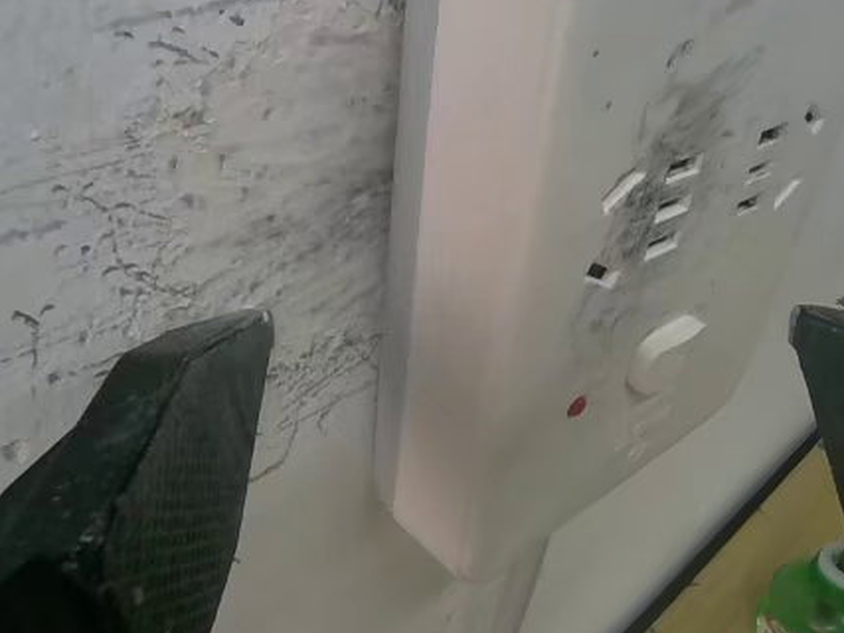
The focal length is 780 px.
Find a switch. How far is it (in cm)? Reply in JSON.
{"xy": [659, 359], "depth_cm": 13.4}
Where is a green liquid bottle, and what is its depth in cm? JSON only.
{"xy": [821, 624], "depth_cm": 30.6}
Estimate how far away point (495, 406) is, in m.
0.110
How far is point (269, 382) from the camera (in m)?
0.118
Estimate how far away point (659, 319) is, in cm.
13.2
